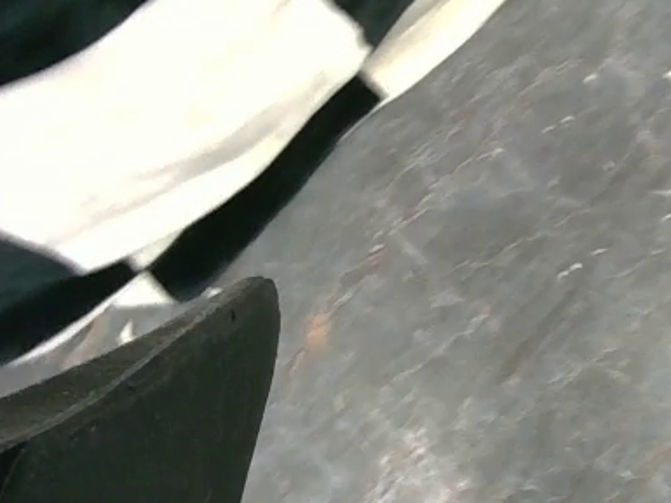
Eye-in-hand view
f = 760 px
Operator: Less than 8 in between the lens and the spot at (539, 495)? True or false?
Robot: false
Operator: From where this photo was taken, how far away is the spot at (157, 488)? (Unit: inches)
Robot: 4.2
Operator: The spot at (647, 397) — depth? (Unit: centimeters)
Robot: 35.4
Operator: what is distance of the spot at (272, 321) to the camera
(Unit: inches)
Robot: 6.0
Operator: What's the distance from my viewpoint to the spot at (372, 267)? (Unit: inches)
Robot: 15.3
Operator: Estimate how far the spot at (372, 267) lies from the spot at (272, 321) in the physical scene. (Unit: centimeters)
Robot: 23.8
